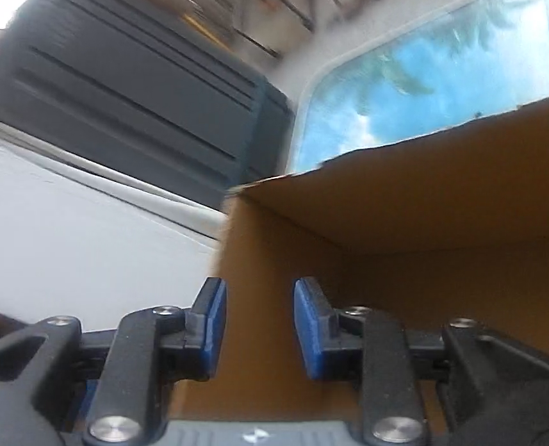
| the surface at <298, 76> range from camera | 153.5 centimetres. |
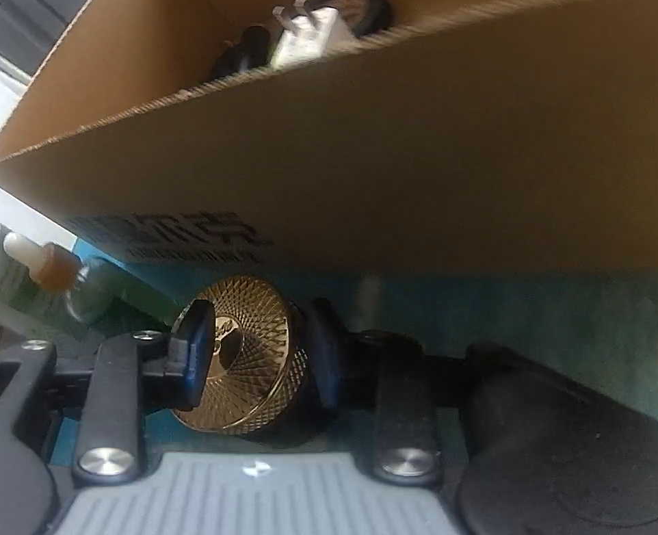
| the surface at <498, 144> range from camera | 11.1 centimetres. |
